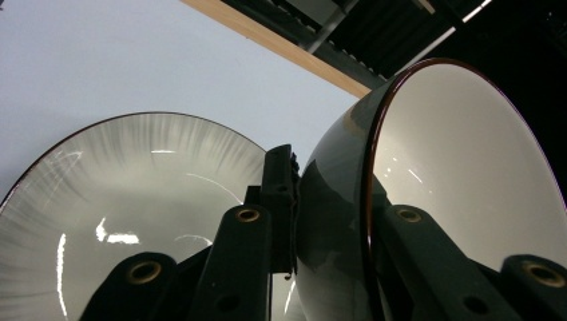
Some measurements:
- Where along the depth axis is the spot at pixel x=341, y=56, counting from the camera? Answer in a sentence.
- It's roughly 2300 millimeters from the lens.
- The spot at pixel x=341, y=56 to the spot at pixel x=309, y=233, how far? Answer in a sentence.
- They're about 2413 millimeters apart.
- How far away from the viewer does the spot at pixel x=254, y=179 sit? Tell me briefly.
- 225 millimeters or so.
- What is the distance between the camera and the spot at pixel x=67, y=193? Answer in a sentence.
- I'd say 144 millimeters.
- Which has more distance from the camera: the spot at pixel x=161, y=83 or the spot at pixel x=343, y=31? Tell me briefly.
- Looks like the spot at pixel x=343, y=31.
